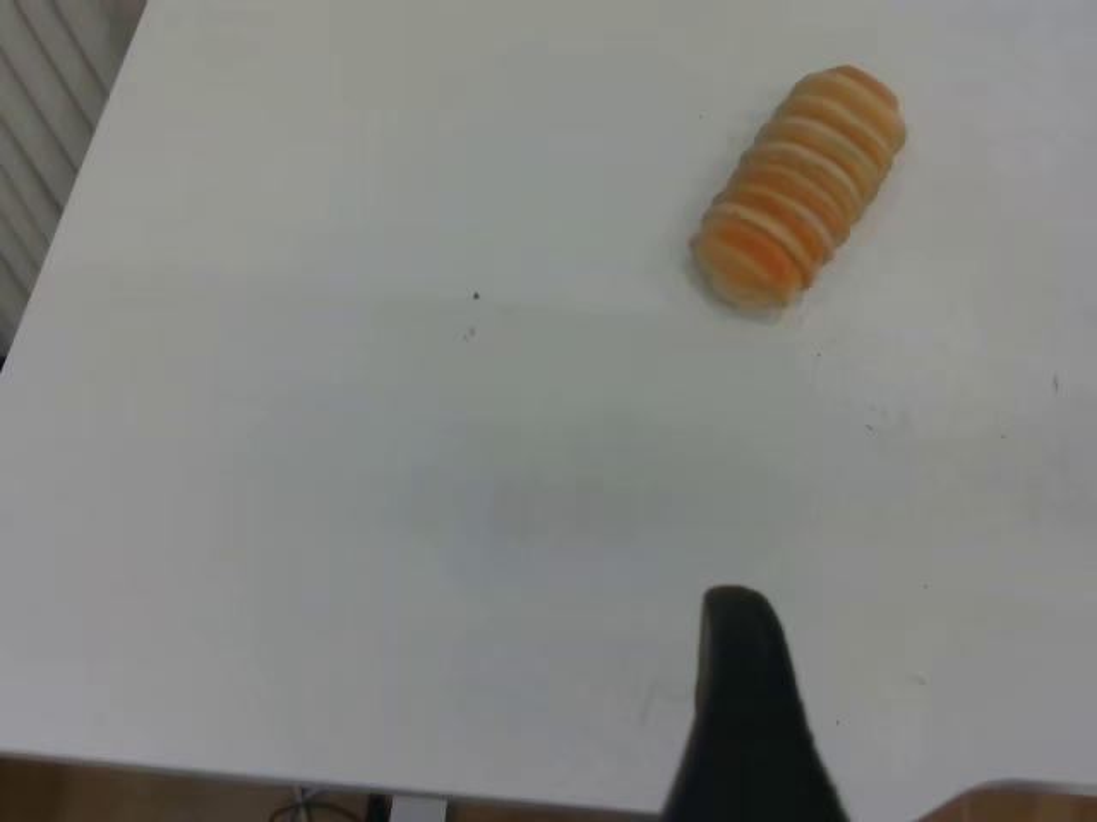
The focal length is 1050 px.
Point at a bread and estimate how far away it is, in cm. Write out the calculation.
Location: (816, 163)
Edge pixels: (746, 153), (852, 223)
Size in the image = √((852 - 746)² + (223 - 153)²) = 127 px
True size ≈ 6.1 cm
Distance from the camera = focal length × true size / size in the image = 1050 × 6.1 / 127 = 50.4 cm
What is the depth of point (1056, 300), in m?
0.51
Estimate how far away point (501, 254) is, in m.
0.52
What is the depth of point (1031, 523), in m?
0.46
